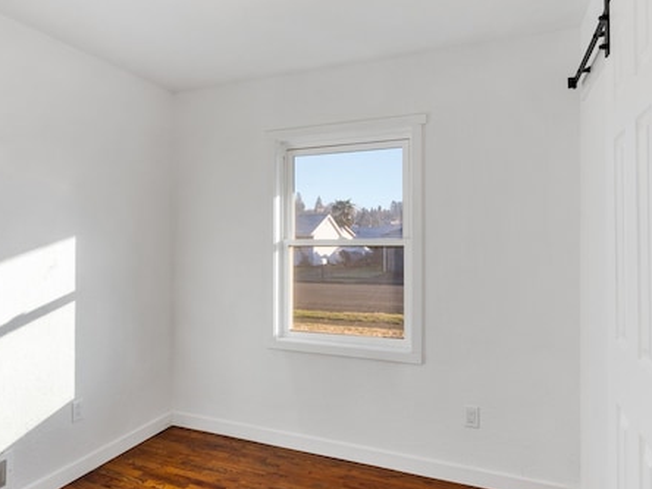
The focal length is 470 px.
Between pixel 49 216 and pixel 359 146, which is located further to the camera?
pixel 359 146

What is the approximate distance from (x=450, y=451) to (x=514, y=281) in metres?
1.04

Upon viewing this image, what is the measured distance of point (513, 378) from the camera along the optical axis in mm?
2648

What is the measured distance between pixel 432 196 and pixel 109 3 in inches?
76.9

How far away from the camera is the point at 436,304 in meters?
2.79

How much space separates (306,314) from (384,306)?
550 mm

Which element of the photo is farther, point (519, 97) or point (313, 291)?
point (313, 291)

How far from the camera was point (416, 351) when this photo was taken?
2820mm

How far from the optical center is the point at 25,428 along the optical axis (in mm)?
2291

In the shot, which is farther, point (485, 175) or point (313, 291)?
point (313, 291)

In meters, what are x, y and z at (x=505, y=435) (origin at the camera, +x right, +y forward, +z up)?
(0.97, 2.66, -1.04)

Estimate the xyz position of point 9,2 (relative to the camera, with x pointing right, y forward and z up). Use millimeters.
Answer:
(-1475, 2086, 1130)

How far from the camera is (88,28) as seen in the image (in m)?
2.38

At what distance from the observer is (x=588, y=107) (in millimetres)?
2309

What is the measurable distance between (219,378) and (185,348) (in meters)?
0.34

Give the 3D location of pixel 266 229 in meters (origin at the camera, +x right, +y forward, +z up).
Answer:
(-0.41, 3.17, 0.10)

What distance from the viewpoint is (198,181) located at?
11.0 ft

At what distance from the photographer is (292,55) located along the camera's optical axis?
2.80 meters

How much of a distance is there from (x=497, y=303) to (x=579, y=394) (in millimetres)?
596

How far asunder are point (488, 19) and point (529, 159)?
2.44 feet

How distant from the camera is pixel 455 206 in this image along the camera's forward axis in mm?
2759
